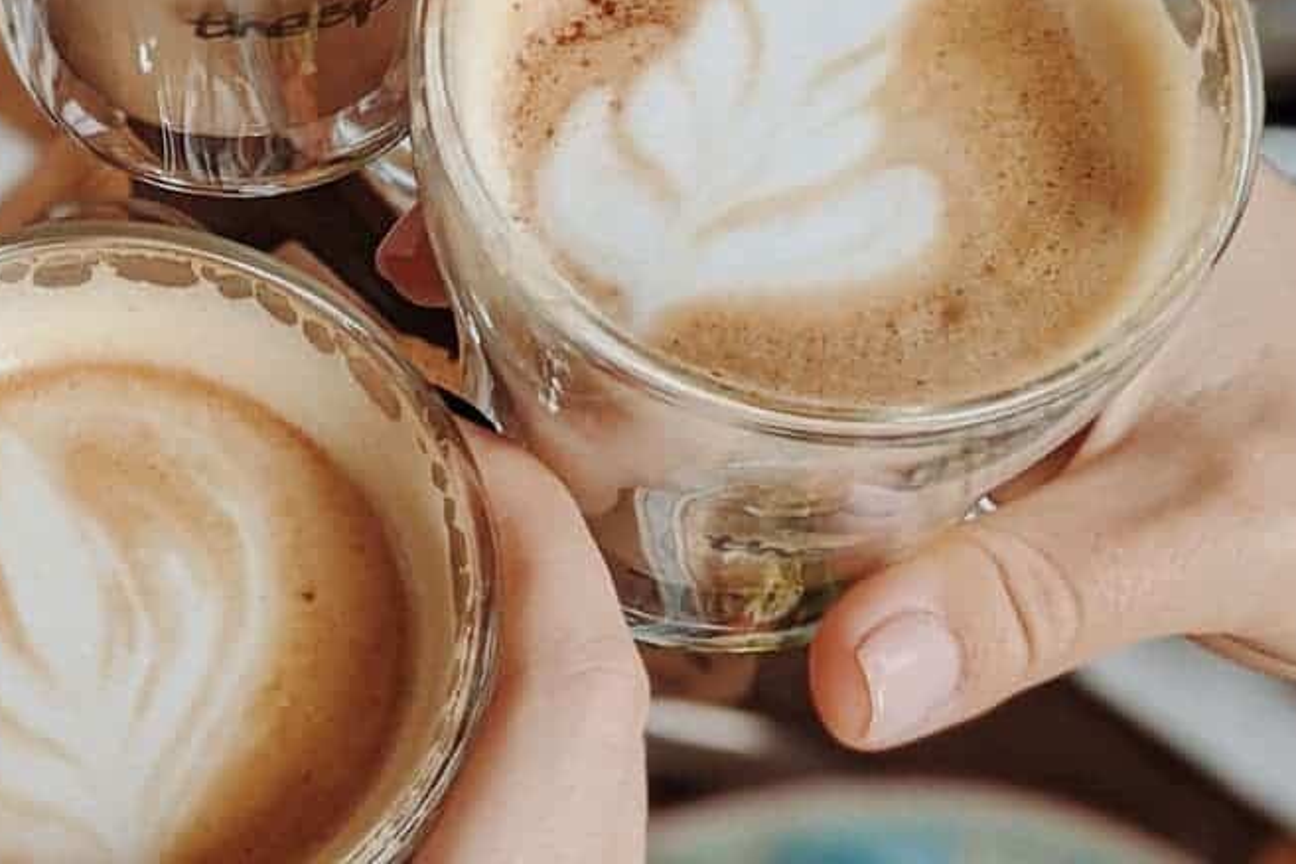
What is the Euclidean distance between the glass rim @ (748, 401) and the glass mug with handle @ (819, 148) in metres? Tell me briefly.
Best guess: 0.041 m.
